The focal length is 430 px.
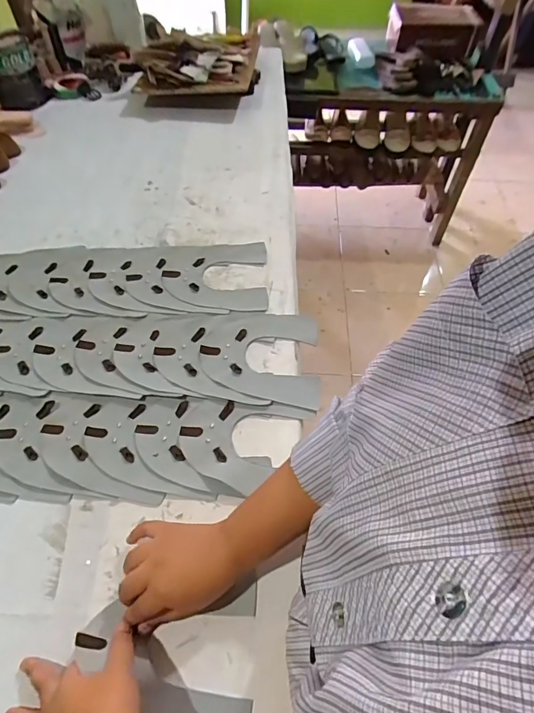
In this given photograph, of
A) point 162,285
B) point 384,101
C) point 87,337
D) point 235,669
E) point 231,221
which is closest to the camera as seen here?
point 235,669

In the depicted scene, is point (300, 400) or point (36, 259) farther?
point (36, 259)

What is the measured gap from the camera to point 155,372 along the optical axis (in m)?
0.57

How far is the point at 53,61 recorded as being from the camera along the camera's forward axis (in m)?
1.07

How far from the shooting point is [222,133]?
927 millimetres

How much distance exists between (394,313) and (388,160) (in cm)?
57.1

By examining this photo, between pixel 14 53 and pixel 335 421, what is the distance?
1.09 m

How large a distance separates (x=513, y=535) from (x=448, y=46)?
5.827 ft

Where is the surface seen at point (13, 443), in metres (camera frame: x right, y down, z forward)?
(-0.302, 0.104, 0.510)

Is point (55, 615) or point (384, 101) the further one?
point (384, 101)

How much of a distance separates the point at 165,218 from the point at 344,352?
914 millimetres

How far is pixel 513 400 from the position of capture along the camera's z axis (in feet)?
0.58

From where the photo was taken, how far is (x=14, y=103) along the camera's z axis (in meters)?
0.95

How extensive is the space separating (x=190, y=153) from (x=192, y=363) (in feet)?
1.73

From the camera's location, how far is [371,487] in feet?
0.72

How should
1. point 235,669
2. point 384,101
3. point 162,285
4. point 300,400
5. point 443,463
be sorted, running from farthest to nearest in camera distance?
point 384,101 → point 162,285 → point 300,400 → point 235,669 → point 443,463

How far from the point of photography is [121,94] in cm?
102.7

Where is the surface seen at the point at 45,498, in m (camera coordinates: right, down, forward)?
(-0.245, 0.157, 0.474)

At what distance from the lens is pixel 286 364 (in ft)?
1.89

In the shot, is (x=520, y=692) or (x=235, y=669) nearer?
(x=520, y=692)

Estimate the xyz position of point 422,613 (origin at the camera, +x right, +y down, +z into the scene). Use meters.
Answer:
(0.061, 0.100, 0.167)

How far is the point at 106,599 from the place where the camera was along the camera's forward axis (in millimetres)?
418

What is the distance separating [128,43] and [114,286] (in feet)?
2.85
